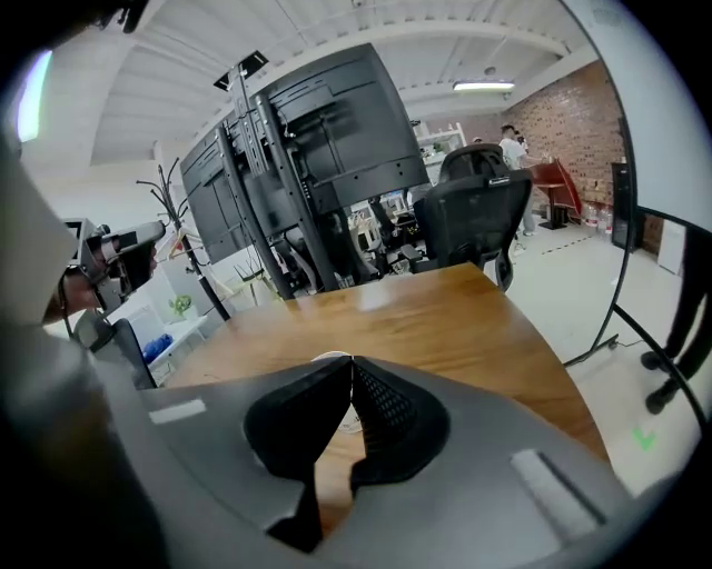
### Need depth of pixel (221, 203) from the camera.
63.5 centimetres

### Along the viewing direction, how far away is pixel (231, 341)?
45.6 centimetres

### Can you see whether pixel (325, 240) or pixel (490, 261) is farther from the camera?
Pixel (325, 240)

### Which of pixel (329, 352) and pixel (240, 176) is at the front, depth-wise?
Pixel (329, 352)

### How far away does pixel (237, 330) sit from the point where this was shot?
52.2 centimetres

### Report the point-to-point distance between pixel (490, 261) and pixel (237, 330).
108.7 centimetres

